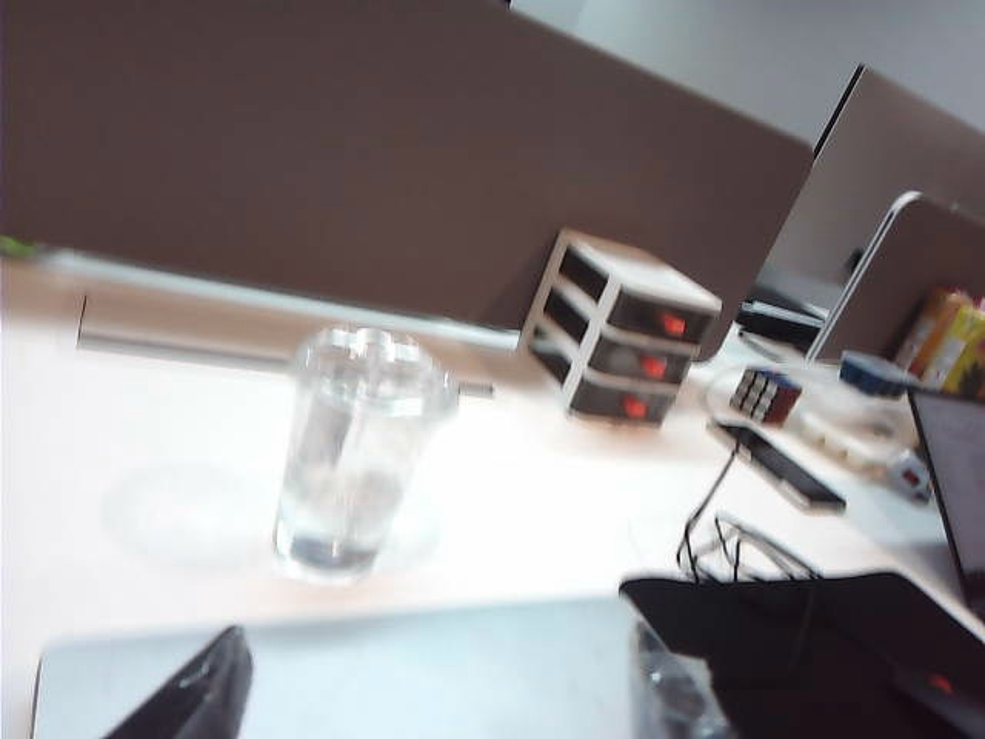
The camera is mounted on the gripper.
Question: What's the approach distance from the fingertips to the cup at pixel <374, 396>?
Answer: ~246mm

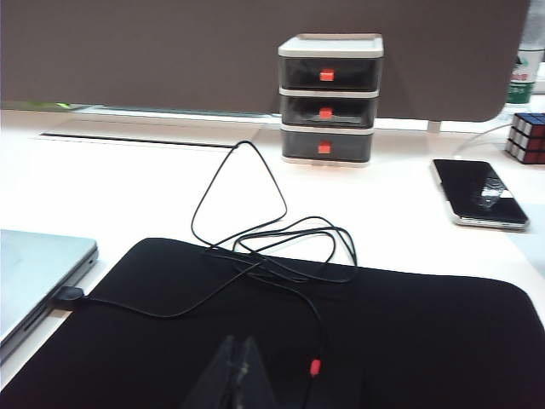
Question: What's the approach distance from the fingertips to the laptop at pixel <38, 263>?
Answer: ~193mm

